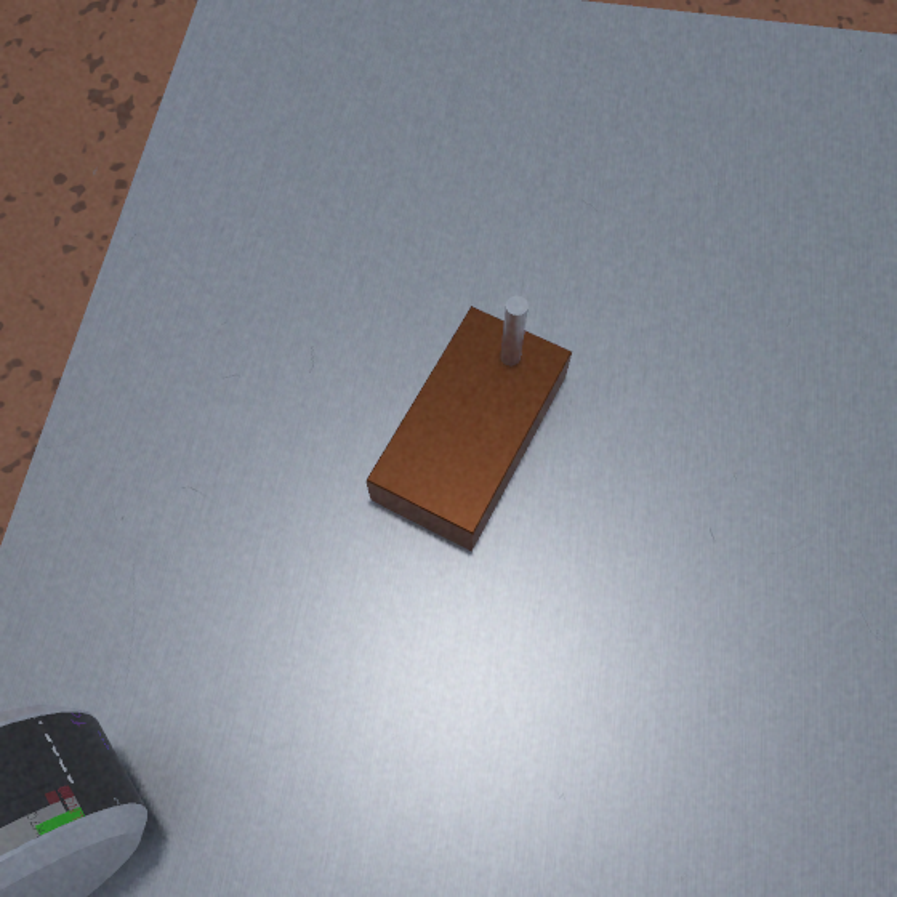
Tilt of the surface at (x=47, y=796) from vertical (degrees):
35
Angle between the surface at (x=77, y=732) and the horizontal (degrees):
78
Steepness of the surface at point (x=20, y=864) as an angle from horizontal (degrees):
56
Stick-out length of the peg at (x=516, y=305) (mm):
30
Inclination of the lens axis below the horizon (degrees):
67
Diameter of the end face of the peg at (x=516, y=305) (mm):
6
